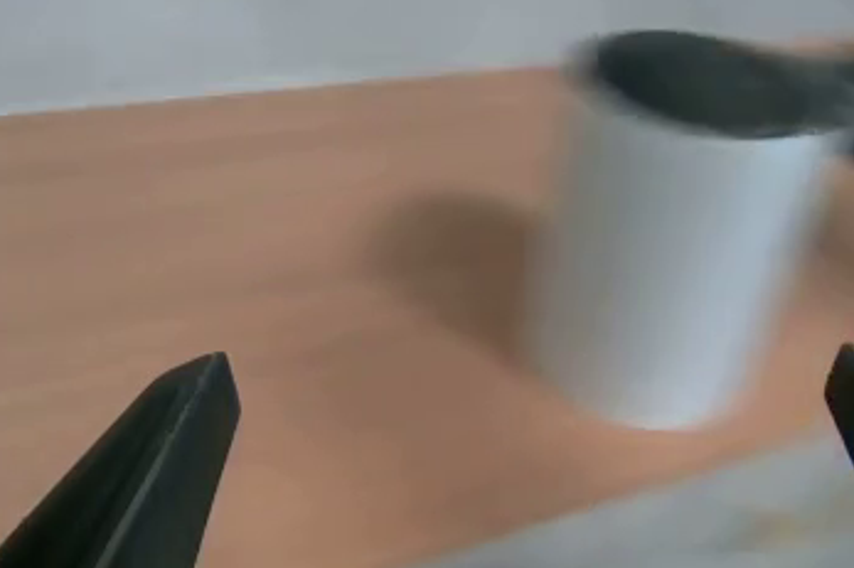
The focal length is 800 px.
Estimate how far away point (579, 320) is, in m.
0.485
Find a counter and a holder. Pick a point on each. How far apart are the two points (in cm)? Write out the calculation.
Counter: pixel (62, 281), depth ≈ 56.1 cm
Holder: pixel (678, 229), depth ≈ 41.4 cm
Difference in the image plane ≈ 39.8 cm
Depth difference = 56.1 - 41.4 = 14.7 cm
Total distance = √(difference in the image plane² + depth difference²) = √(39.8² + 14.7²) = 42.4 cm
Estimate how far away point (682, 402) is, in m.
0.491
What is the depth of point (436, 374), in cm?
52.4
